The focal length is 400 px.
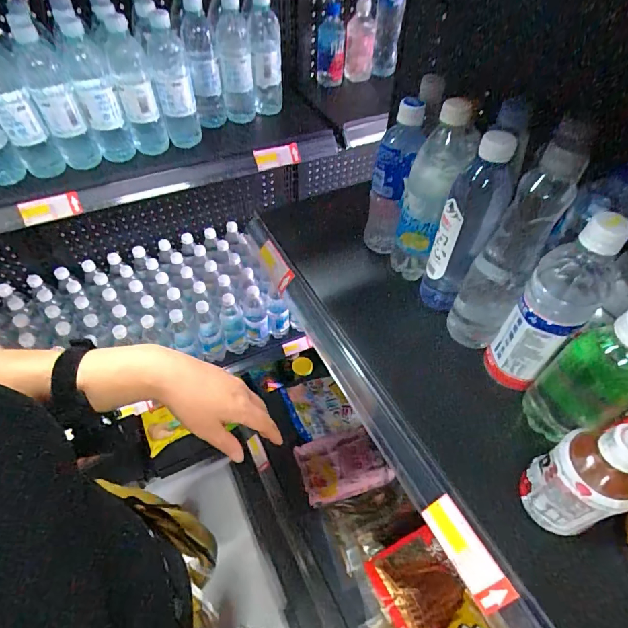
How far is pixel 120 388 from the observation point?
0.38m

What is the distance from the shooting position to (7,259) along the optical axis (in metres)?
1.04

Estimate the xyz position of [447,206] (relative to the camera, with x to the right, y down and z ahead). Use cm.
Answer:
(14.6, -11.8, 43.9)

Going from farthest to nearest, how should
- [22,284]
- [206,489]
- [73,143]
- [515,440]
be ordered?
[206,489] → [22,284] → [73,143] → [515,440]

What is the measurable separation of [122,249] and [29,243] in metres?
0.22

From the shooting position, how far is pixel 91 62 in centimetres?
69.8

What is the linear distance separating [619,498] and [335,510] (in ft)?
2.33

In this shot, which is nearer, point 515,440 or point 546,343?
point 546,343

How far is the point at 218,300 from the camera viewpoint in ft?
3.78

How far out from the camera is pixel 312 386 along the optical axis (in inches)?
43.15

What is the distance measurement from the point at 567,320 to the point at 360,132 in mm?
684

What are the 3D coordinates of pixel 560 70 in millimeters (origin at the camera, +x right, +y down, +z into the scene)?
(208, -205, 338)

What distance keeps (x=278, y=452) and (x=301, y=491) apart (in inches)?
4.26

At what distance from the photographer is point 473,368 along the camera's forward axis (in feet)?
1.82

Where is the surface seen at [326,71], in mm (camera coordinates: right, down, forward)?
(33, -642, 1059)

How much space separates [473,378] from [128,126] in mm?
802

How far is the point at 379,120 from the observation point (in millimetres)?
890

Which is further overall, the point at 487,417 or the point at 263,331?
the point at 263,331

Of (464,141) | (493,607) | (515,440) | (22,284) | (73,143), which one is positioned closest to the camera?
(493,607)

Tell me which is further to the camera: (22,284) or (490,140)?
(22,284)

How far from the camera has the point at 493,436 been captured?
557 millimetres

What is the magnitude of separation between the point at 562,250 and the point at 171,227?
3.539 ft

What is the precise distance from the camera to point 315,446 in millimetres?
984
